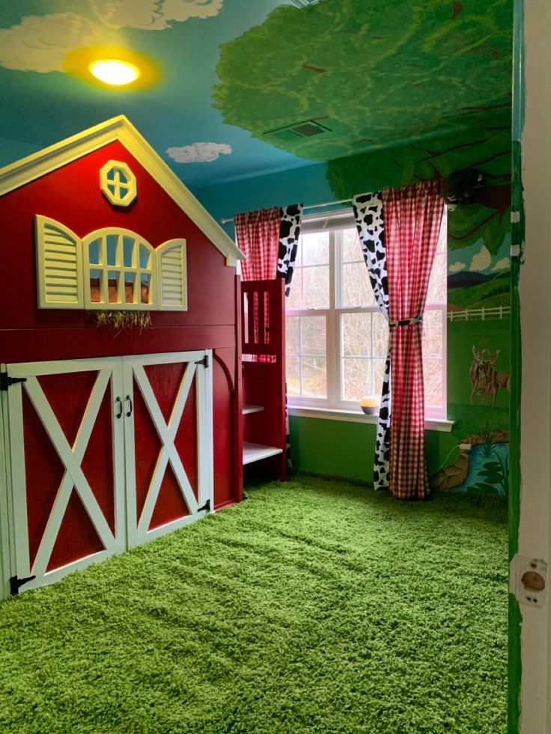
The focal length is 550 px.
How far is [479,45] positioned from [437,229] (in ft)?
4.43

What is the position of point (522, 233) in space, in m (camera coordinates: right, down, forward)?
(0.28, -0.15, 0.61)

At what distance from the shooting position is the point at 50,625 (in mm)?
2291

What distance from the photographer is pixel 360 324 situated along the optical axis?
4320mm

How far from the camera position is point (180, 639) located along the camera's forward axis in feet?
7.16

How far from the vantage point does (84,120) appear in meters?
3.44

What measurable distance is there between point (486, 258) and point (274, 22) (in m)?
2.04

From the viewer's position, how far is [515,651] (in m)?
0.64

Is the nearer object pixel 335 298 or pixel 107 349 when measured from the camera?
pixel 107 349

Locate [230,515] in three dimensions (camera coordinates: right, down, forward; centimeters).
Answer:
(-29, 97, 354)

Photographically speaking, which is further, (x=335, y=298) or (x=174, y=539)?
(x=335, y=298)

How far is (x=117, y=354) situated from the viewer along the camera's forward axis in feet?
9.62

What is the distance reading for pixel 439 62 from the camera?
2.64 metres

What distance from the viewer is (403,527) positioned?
330cm

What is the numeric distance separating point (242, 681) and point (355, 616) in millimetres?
609

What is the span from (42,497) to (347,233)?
2.93 m

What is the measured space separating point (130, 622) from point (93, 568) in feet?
1.91

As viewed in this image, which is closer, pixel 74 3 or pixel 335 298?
pixel 74 3

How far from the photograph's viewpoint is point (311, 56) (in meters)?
2.58

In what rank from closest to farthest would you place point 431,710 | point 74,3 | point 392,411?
point 431,710, point 74,3, point 392,411

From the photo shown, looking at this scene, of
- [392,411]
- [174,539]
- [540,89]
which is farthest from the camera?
[392,411]

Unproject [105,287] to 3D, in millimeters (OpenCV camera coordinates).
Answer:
(-876, -410, 2820)

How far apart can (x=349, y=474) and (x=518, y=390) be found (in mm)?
3796
